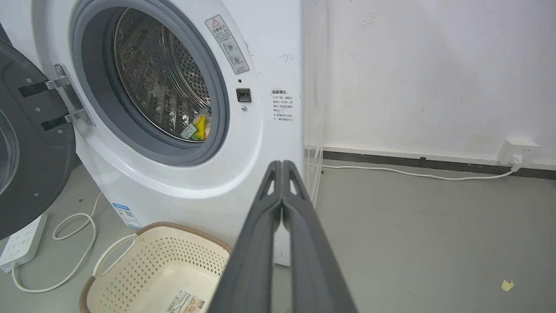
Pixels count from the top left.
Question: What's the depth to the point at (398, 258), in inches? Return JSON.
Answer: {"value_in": 23}

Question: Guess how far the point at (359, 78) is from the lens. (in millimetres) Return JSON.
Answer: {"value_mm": 750}

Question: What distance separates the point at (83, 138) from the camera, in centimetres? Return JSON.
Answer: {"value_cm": 51}

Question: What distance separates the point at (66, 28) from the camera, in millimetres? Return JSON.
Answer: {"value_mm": 372}

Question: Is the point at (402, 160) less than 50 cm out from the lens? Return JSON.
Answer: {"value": false}

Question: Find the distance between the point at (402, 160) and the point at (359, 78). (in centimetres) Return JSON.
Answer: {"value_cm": 38}

